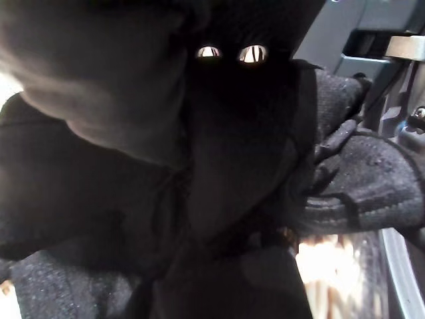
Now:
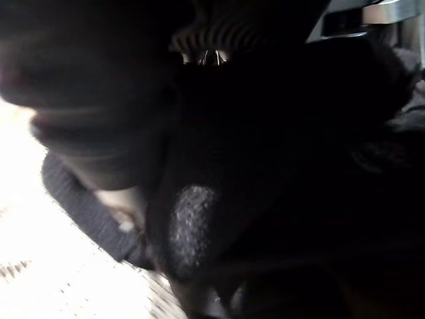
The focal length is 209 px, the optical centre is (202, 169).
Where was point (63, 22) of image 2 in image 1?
on the gripper
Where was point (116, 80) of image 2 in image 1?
on the gripper
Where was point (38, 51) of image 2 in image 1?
on the gripper
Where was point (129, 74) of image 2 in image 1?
on the gripper
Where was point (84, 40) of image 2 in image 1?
on the gripper
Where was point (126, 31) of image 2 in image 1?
on the gripper
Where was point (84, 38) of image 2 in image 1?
on the gripper
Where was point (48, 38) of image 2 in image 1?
on the gripper
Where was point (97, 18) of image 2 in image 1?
on the gripper
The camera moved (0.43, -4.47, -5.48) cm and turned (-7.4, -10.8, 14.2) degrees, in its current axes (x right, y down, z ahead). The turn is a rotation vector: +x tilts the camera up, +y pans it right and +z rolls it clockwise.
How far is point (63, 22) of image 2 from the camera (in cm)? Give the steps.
Match in image 1: it moves with the camera, so can't triangulate
Depth by eye ≈ 5.1 cm
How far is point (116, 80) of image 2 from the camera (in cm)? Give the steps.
Match in image 1: it moves with the camera, so can't triangulate
Depth by eye ≈ 6.9 cm
